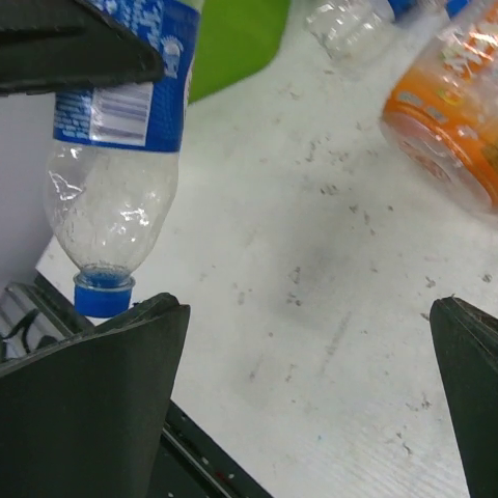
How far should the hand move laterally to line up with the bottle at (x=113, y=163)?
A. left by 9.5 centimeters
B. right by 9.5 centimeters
A.

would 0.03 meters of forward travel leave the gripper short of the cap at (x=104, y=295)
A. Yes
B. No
A.

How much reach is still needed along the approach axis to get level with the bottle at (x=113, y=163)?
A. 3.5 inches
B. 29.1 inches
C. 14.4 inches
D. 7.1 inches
A.

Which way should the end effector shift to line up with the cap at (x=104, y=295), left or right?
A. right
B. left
B.

